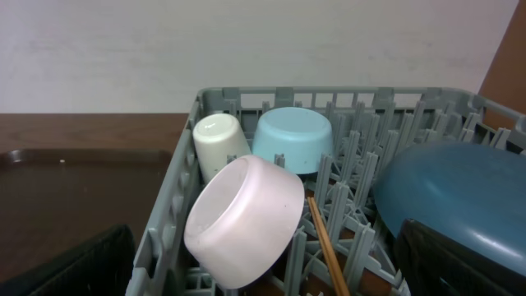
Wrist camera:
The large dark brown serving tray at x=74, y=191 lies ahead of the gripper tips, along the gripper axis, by 23.6 cm.
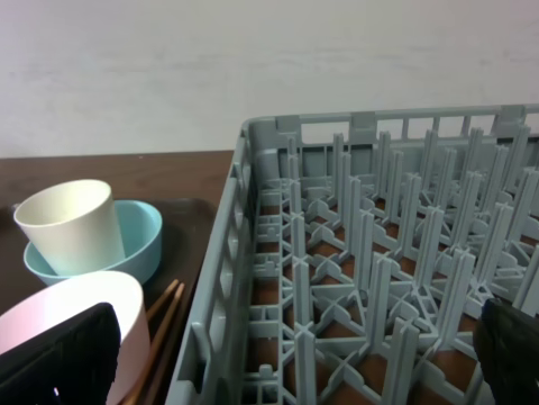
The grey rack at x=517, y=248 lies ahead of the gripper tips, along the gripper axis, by 22.5 cm.
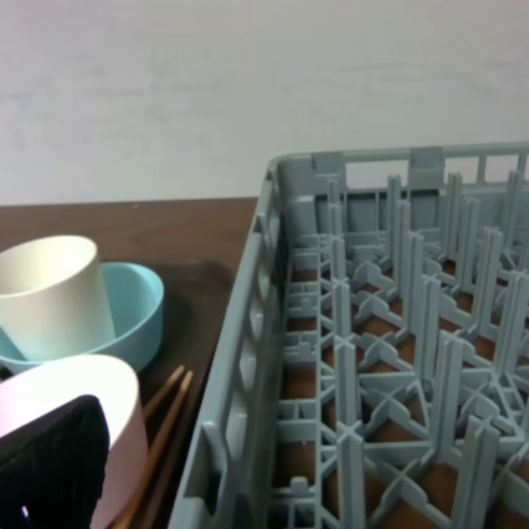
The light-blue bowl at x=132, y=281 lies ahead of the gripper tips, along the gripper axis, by 26.2 cm.
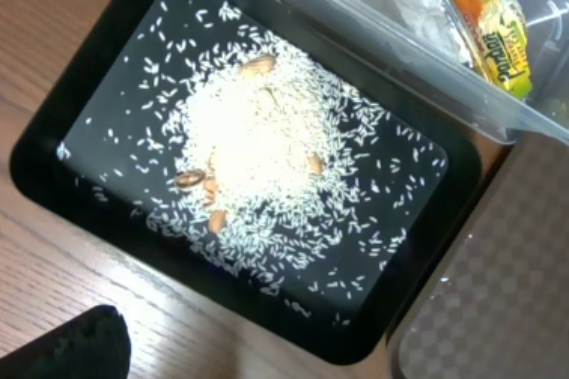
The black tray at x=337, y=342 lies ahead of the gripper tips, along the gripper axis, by 20.1 cm.
